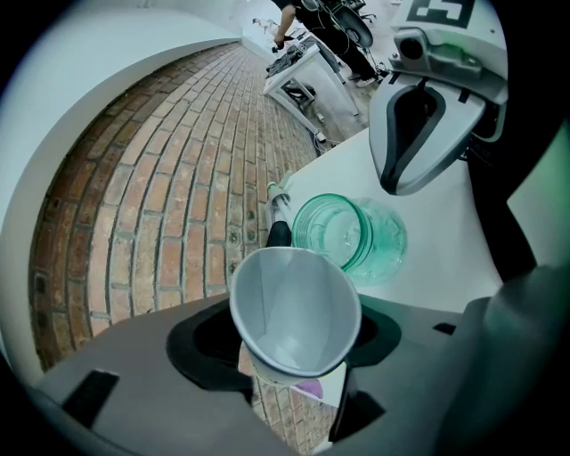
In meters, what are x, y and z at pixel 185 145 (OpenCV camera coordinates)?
(-0.326, -0.271, 0.350)

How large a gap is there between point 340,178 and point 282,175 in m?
0.408

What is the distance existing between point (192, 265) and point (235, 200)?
245 millimetres

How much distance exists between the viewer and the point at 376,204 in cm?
26.2

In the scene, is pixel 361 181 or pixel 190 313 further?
pixel 361 181

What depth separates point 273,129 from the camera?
793mm

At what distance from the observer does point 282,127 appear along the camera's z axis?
903 millimetres

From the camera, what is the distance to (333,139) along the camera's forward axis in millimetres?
1191

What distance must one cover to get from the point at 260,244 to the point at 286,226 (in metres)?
0.132

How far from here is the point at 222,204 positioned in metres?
0.399

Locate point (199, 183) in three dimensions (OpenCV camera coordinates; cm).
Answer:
(-25.5, -13.1, 36.2)

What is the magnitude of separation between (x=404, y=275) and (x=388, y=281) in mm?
34

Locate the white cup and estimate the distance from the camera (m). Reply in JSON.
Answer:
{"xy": [294, 311], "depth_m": 0.100}

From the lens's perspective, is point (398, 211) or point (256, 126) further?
point (256, 126)

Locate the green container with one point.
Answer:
(352, 232)

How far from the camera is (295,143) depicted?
3.120 feet

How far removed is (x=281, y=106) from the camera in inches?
41.02

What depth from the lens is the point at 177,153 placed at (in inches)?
12.86

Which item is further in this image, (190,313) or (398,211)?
(398,211)
